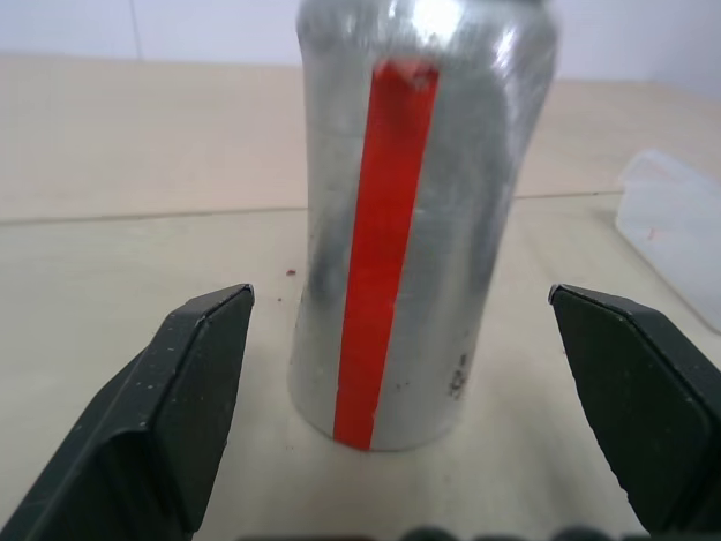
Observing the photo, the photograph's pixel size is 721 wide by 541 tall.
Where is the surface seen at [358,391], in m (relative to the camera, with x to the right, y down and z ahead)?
(-0.001, 0.028, 0.105)

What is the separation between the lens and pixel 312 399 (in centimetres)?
11.5

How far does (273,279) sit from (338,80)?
4.16 inches

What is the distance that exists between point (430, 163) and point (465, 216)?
1.4 centimetres

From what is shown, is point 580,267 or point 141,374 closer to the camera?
point 141,374

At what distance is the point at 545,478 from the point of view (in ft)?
0.364

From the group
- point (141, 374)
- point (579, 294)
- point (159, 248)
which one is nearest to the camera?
point (141, 374)

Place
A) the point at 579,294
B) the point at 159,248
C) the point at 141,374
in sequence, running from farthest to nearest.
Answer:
the point at 159,248
the point at 579,294
the point at 141,374

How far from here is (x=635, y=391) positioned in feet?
0.237

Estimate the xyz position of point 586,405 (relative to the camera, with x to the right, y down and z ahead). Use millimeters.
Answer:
(44, 26, 88)

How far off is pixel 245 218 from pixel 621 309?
0.548 ft

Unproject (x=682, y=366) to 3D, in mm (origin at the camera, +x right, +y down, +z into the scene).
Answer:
(46, 14, 65)

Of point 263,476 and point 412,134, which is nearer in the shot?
point 412,134

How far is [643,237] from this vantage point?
0.689ft

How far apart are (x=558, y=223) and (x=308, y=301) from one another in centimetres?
18.0

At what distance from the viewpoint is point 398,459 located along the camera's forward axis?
113mm

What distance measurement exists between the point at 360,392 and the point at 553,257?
0.140 meters

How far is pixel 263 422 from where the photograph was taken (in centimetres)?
11.6

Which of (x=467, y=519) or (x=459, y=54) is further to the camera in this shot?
(x=467, y=519)

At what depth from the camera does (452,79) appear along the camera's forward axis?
0.070 metres

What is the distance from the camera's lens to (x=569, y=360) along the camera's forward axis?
0.095 metres

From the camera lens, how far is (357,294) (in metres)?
0.091
